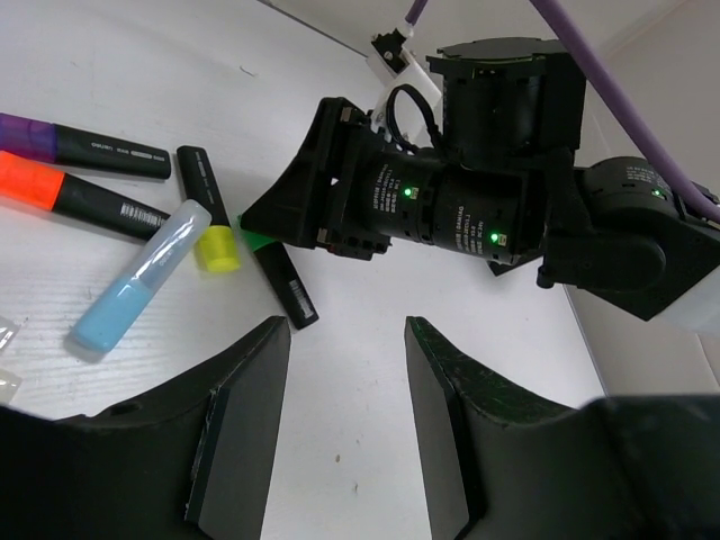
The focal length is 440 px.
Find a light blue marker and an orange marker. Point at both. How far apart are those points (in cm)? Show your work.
Light blue marker: at (104, 325), depth ≈ 24.8 cm
Orange marker: at (30, 182), depth ≈ 25.2 cm
Gap across the image ≈ 9.4 cm
Depth gap = 25.2 − 24.8 = 0.4 cm
Straight-line distance = √(gap across the image² + depth gap²) = √(9.4² + 0.4²) = 9.4 cm
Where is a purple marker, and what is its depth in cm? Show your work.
Position in the image: (34, 140)
Opposite edges: (80, 167), (87, 131)
Apparent size = √((87 − 80)² + (167 − 131)²) = 37 px
Real size ≈ 2.4 cm
Depth = focal length × real size ÷ apparent size = 440 × 2.4 ÷ 37 = 28.5 cm
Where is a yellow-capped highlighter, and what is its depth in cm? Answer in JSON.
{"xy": [216, 244], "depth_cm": 31.9}
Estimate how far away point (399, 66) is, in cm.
29.5
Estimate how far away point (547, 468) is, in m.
0.044
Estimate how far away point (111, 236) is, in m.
0.286
